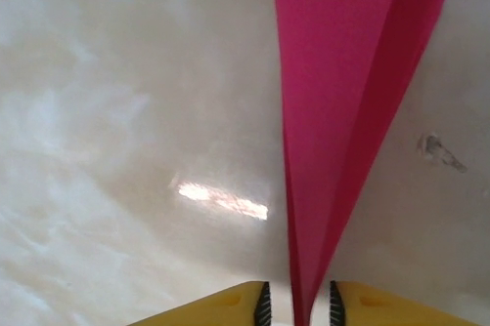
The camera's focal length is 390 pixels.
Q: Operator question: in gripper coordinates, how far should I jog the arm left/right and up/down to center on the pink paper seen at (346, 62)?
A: right 1.0 cm; up 5.4 cm
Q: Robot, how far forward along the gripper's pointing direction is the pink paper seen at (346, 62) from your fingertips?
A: about 1.5 cm
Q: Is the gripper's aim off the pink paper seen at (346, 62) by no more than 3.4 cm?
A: nope
